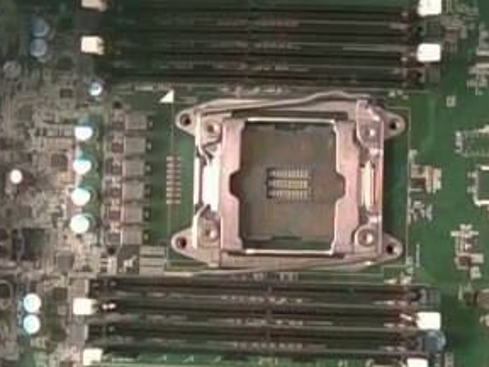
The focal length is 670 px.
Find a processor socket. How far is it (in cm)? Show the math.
Pixel: (287, 174)
Edges: (194, 184), (382, 184)
Size in the image = 382 - 194 = 188 px
Physical size ≈ 8.5 cm
Depth = focal length × physical size / size in the image = 670 × 8.5 / 188 = 30.3 cm
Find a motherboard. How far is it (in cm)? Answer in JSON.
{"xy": [247, 197], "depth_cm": 30.3}
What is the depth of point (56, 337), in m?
0.307
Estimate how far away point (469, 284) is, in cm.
30.2
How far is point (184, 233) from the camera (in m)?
0.306
